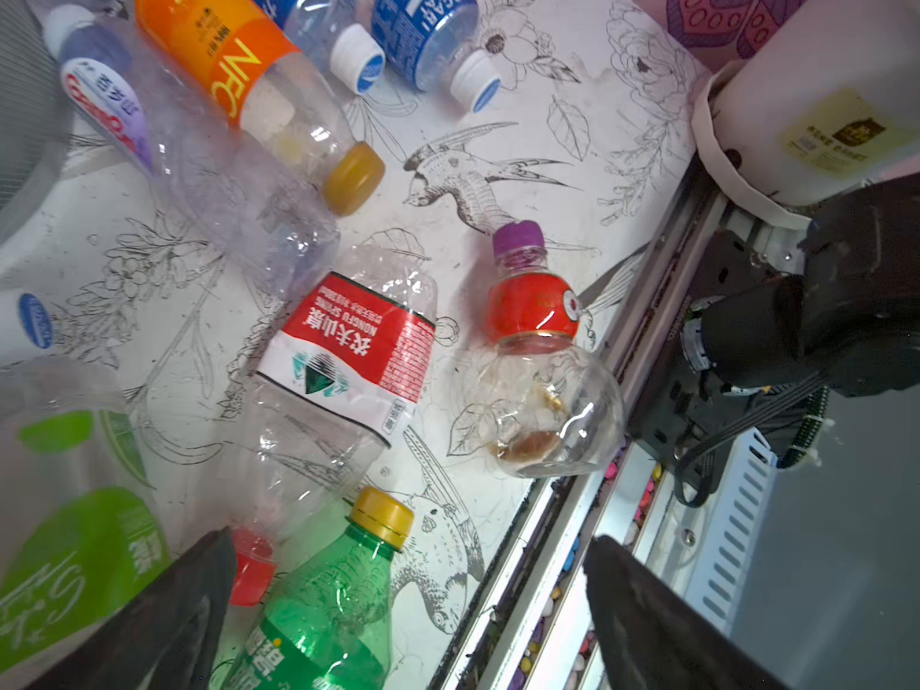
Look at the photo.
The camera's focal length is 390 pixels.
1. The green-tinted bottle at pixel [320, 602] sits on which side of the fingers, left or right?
left
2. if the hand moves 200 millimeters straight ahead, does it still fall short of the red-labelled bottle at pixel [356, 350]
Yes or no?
no
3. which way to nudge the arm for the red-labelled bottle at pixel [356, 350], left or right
left
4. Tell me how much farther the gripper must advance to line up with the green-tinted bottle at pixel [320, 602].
roughly 39 millimeters
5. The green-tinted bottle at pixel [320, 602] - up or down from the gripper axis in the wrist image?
down
